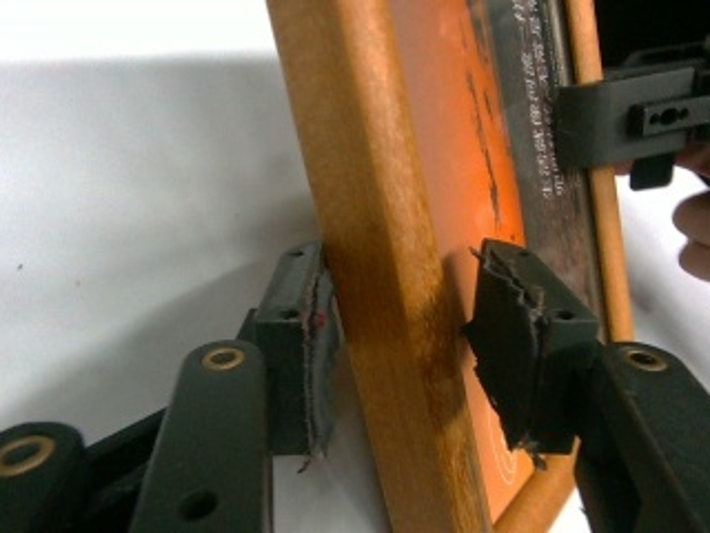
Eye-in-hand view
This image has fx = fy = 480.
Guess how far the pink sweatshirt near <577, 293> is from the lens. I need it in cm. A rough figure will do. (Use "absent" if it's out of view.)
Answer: absent
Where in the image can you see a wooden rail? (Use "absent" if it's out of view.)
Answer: <378, 278>
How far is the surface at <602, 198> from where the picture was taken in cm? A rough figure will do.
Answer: about 17 cm
